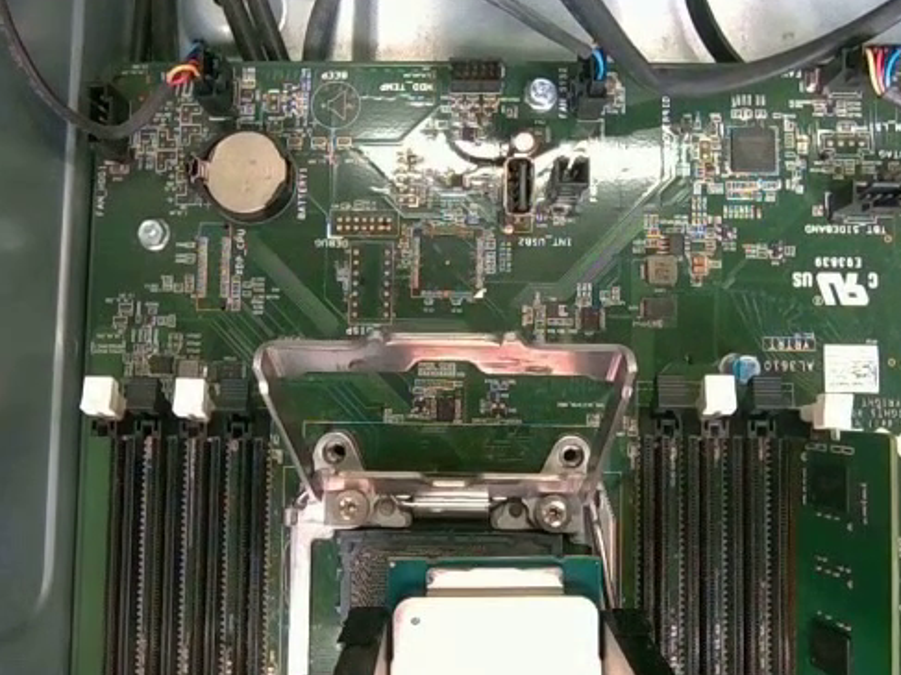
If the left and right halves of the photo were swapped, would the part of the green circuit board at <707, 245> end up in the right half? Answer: no
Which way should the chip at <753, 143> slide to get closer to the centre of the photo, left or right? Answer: left
